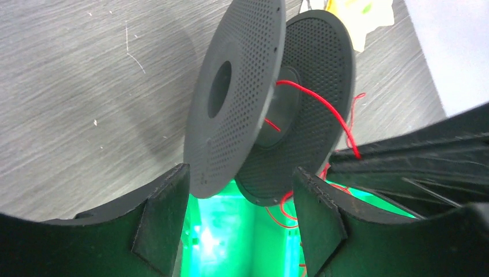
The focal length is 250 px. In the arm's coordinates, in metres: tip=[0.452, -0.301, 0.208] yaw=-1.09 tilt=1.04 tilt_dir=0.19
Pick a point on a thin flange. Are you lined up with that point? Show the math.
Thin flange: pixel (236, 80)
Going straight down, the gripper lands at: (228, 169)
Offset right in the picture ≈ 0.011 m
Offset up in the picture ≈ 0.066 m
Picture right, in the arm's axes = (cos(yaw), sin(yaw)) = (cos(-1.09), sin(-1.09)) = (0.462, -0.887)
Picture up, in the arm's axes = (-sin(yaw), cos(yaw)) = (0.887, 0.462)
Move = offset right * picture right + offset up * picture up = 0.011 * (0.462, -0.887) + 0.066 * (0.887, 0.462) = (0.064, 0.021) m
New position = tip + move = (0.452, -0.301) + (0.064, 0.021) = (0.516, -0.280) m
Distance to move = sqrt(0.064^2 + 0.021^2) = 0.067 m
Lined up (within 0.02 m)? 0.067 >= 0.02, so no
